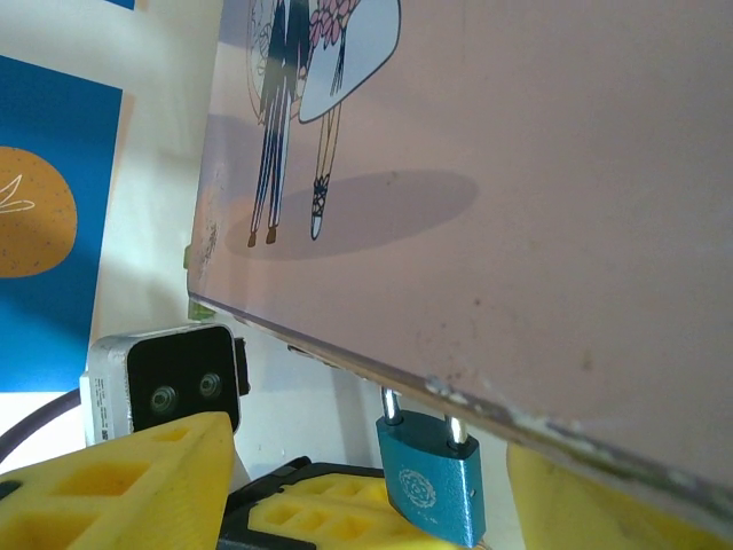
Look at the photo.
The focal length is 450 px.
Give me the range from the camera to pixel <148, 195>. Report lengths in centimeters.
63.5 centimeters

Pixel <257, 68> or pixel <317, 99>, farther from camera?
Pixel <257, 68>

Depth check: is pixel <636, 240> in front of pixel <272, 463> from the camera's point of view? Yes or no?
Yes

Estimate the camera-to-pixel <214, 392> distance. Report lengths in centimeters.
16.1 centimeters

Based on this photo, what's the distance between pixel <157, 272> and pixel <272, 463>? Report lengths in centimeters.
42.7 centimeters

